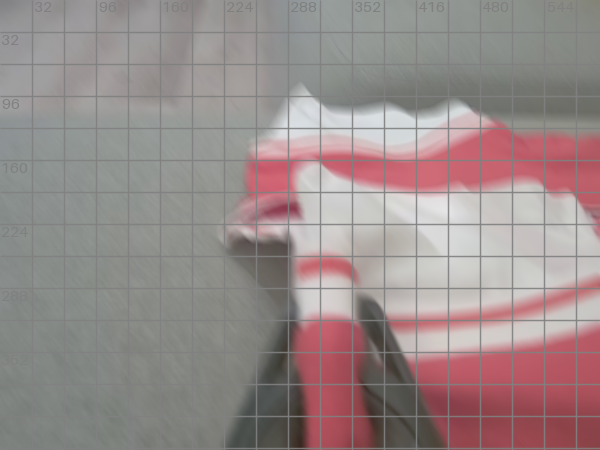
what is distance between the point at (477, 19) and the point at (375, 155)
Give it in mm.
456 mm
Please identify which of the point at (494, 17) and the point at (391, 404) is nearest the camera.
the point at (391, 404)
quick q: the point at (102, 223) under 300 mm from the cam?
yes
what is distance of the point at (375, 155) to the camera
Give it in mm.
270 mm
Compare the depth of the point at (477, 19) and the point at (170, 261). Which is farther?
the point at (477, 19)
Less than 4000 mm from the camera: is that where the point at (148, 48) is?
yes
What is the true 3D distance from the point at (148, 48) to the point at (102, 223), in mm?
1370 mm
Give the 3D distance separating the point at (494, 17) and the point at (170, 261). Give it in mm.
593 mm
